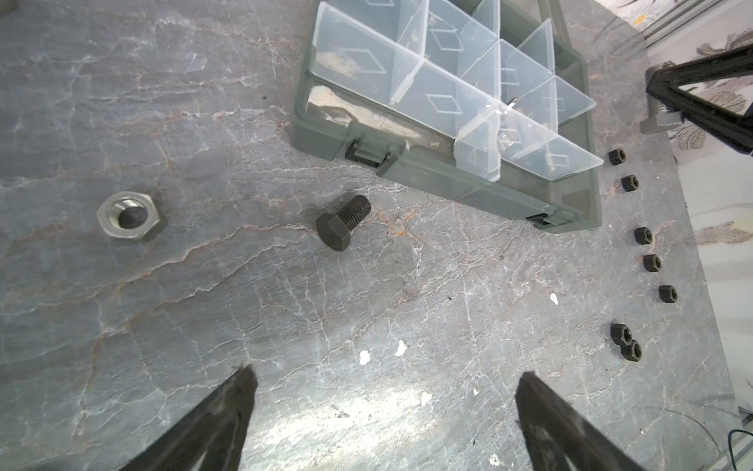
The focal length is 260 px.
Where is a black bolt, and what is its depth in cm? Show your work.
Pixel: (335, 226)
Edges: (321, 238), (369, 212)
Size in the image = √((369 - 321)² + (238 - 212)²) = 55 px
True size ≈ 3.9 cm
Distance = focal length · true size / size in the image = 260 · 3.9 / 55 = 18.4 cm
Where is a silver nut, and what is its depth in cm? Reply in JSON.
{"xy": [129, 216], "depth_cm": 14.5}
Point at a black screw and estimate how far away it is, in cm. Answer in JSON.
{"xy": [615, 154], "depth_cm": 38.5}
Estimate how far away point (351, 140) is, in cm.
16.4
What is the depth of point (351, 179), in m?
0.21
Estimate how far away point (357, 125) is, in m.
0.16
